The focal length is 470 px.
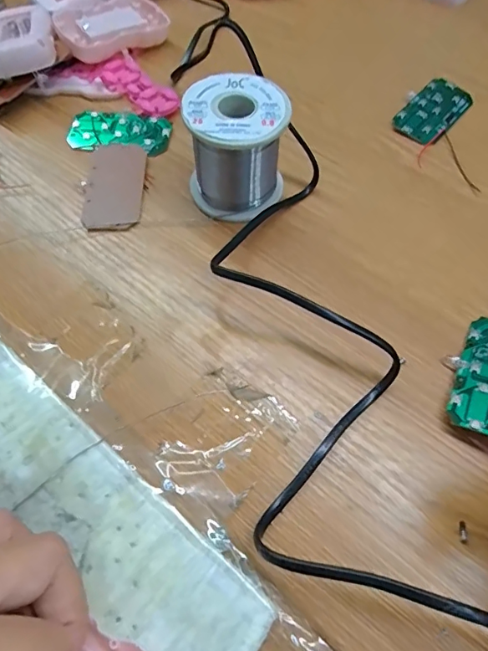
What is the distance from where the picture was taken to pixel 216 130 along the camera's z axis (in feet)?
0.85

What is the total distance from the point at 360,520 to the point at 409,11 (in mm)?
449

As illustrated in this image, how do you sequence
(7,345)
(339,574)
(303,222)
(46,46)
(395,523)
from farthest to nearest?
(46,46) > (303,222) > (7,345) > (395,523) > (339,574)

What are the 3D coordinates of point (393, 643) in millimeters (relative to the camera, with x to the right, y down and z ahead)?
(63, 134, 198)

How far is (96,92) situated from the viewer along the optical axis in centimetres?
37.3

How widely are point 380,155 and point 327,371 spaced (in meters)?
0.18

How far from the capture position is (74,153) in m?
0.34

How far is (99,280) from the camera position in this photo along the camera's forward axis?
0.29m

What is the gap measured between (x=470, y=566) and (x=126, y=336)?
0.669ft

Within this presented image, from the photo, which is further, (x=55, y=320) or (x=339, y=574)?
(x=55, y=320)

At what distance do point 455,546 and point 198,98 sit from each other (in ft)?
0.88

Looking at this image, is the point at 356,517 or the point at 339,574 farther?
the point at 356,517

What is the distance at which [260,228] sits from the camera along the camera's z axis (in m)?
0.30

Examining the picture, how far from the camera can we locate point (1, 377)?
0.25 m

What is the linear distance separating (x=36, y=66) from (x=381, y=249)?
0.946ft

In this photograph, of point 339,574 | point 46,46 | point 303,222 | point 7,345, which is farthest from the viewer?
point 46,46

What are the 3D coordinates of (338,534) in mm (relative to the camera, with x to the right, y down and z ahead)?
(44, 97, 218)

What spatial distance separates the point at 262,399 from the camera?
9.83 inches

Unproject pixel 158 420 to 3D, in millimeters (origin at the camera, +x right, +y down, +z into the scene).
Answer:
(-43, 48, 238)

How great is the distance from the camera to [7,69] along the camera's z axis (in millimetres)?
348

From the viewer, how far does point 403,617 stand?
20.3cm

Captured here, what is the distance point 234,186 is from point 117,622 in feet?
0.78

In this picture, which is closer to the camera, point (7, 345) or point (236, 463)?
point (236, 463)
